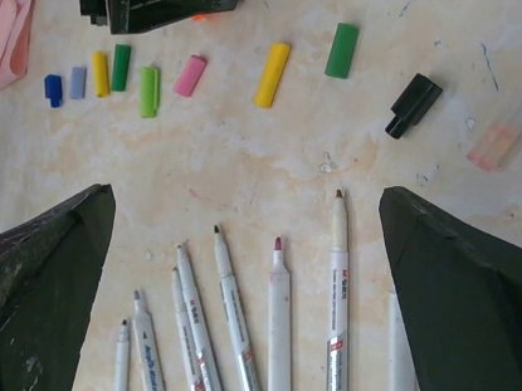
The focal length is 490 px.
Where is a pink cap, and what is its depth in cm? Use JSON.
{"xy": [188, 82], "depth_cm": 36.2}
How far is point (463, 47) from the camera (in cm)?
24.2
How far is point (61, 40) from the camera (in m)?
0.51
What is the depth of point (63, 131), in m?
0.49
